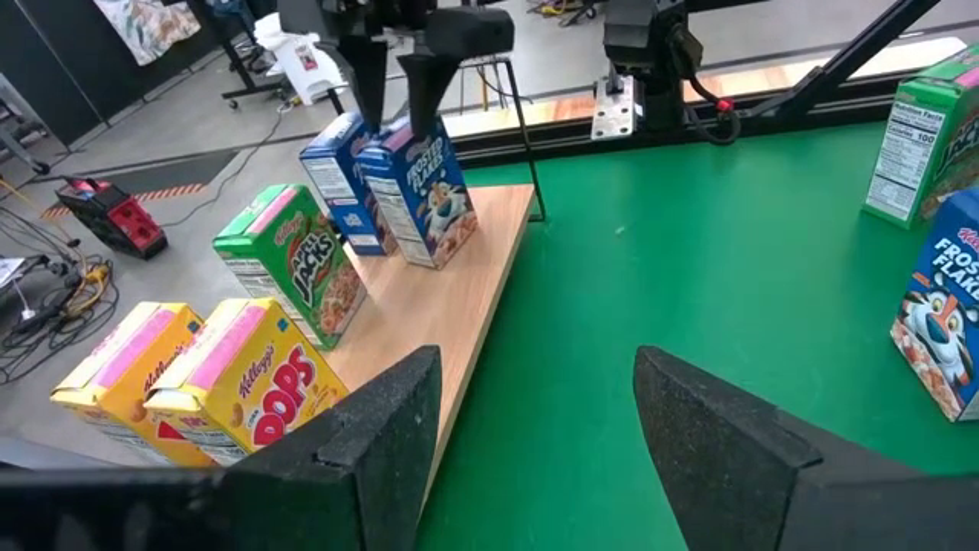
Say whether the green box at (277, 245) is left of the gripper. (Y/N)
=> Y
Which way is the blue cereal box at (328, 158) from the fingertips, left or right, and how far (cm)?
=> left: 15.5 cm
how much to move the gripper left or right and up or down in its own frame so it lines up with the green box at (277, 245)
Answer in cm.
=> left: 17.0 cm, then down: 4.5 cm
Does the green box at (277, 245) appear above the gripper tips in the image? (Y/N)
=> Y
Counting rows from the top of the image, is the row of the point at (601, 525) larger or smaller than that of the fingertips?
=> larger
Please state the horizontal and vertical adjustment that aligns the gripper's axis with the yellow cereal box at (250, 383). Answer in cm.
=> left: 14.1 cm, then down: 8.7 cm
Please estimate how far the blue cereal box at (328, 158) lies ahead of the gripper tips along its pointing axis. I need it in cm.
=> 34.0 cm
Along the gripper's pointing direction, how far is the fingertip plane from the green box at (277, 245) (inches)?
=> 10.0 in
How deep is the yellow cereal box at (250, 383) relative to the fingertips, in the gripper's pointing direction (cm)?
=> 13.3 cm
